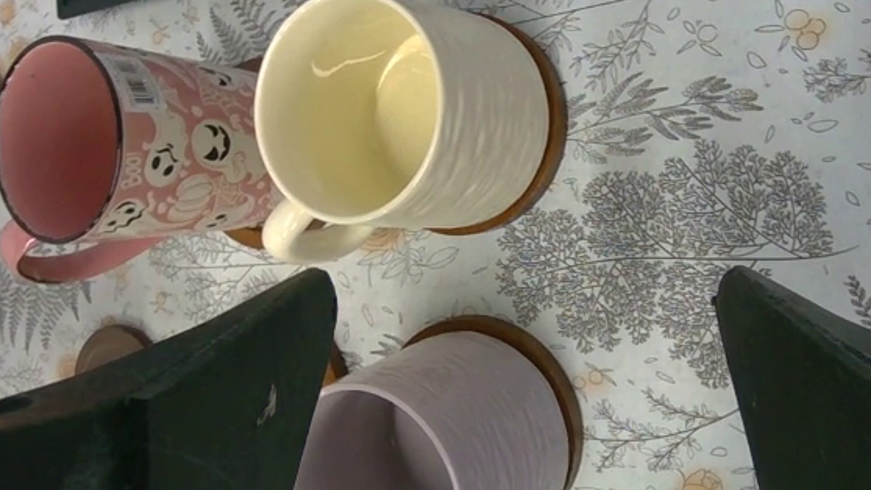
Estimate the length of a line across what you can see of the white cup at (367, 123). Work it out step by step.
Real span ~ 12.1 cm
Edge pixels: (257, 131), (547, 112)
Span in pixels = sqrt((547 - 257)**2 + (131 - 112)**2) = 291 px
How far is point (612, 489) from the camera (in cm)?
31.6
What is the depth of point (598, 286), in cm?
31.6
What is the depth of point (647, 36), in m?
0.304
